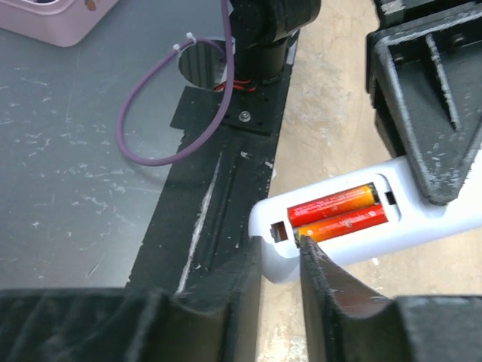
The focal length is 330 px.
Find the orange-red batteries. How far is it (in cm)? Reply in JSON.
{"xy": [340, 212], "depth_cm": 15.9}
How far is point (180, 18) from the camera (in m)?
0.463
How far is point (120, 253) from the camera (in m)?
0.304
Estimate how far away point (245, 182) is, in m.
0.361
